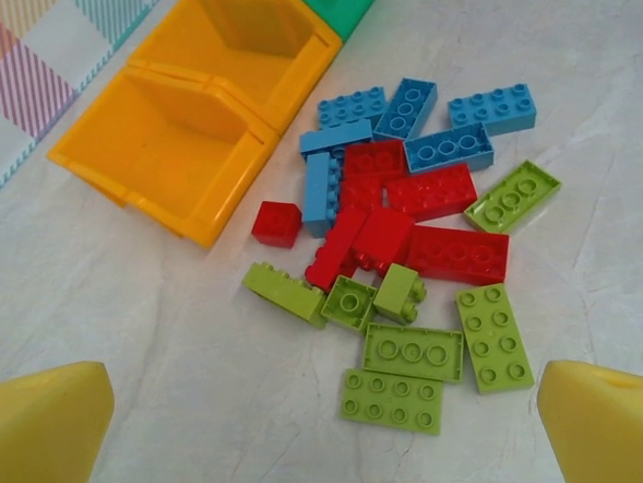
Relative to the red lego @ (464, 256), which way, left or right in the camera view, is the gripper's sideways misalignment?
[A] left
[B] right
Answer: A
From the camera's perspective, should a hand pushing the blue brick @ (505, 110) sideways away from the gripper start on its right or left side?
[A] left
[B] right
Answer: A
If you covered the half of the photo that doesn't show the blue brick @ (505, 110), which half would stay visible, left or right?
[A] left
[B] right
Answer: B
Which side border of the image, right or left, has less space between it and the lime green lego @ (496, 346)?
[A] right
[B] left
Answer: A
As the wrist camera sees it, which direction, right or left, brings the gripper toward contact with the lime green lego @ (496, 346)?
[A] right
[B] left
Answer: A
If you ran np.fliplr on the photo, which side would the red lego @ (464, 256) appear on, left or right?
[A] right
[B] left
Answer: B
